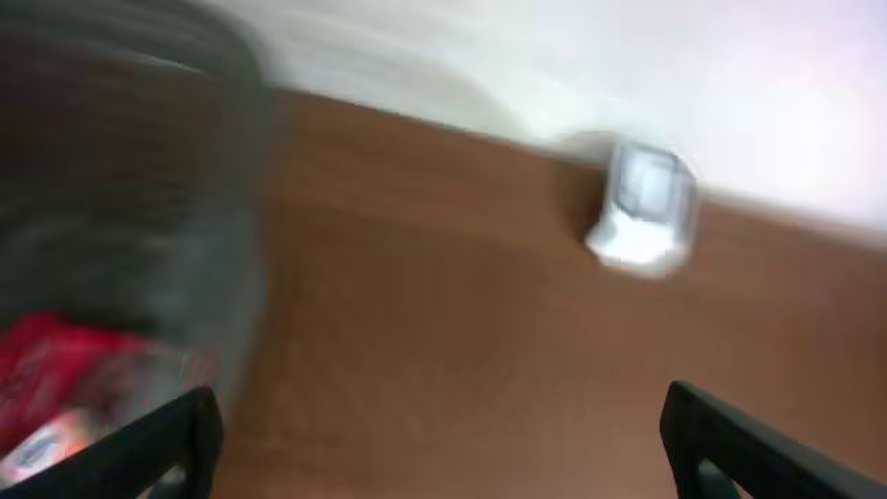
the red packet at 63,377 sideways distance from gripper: 0.304 m left.
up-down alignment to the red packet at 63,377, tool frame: 0.175 m down.
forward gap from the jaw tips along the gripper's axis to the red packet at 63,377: 0.203 m.
